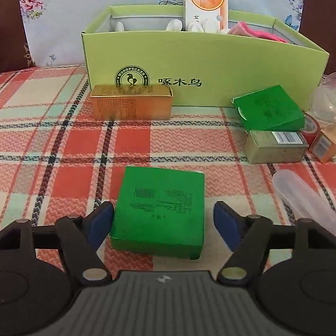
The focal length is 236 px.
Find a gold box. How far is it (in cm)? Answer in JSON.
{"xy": [132, 102], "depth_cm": 22.8}
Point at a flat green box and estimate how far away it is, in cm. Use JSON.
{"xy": [159, 212], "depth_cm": 13.8}
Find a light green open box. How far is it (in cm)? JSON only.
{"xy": [205, 73], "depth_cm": 23.4}
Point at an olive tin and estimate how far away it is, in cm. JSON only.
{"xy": [275, 146], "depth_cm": 19.3}
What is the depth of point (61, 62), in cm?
37.0
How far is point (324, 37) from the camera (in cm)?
34.1
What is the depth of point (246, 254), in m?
0.072
